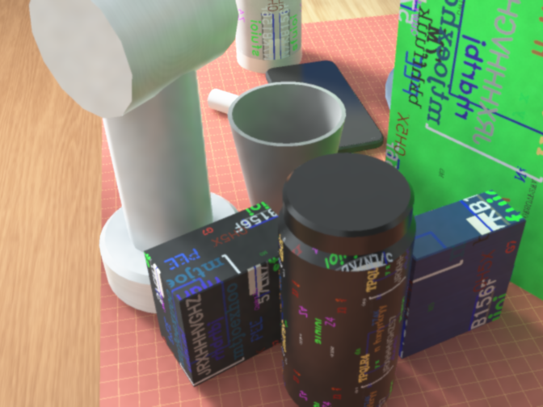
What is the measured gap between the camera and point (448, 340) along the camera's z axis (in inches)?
16.97

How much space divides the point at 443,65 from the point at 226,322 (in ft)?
0.66

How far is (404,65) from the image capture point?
44.4cm

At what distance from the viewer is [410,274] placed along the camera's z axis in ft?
1.23

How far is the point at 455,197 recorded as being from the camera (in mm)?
466

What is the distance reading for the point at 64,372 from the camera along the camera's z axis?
1398 mm

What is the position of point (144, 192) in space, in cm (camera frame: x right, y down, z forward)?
(-7.5, -0.6, 41.2)

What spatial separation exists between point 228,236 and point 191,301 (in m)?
0.05

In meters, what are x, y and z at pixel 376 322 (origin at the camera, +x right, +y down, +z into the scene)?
(0.051, 0.058, 0.334)

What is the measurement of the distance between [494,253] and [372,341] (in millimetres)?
101

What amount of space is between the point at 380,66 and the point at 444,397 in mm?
390

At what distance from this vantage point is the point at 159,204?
0.42m

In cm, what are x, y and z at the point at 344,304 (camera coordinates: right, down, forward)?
(3.4, 4.7, 32.1)

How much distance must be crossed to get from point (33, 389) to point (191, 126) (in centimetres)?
113.5

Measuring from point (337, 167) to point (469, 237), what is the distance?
0.318 ft

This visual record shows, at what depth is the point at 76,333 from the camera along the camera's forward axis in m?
1.47

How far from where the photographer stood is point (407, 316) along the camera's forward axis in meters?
0.40

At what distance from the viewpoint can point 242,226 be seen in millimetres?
405
